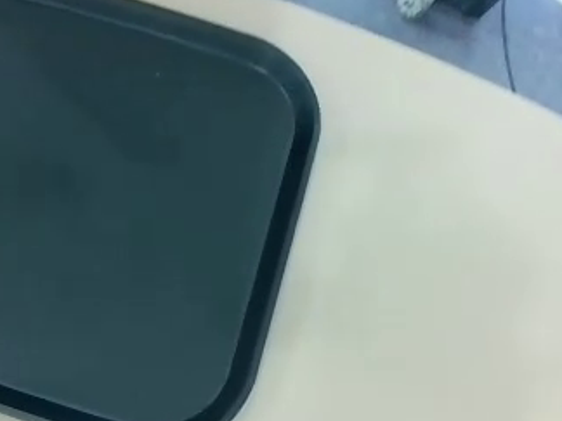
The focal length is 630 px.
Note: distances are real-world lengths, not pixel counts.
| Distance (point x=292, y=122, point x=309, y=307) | 12 centimetres. |
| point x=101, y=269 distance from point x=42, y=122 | 10 centimetres. |
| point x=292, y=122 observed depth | 40 centimetres. |
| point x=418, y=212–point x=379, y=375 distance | 11 centimetres. |
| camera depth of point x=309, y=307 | 38 centimetres. |
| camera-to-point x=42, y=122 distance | 37 centimetres. |
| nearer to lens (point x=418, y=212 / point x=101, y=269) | Point x=101, y=269. |
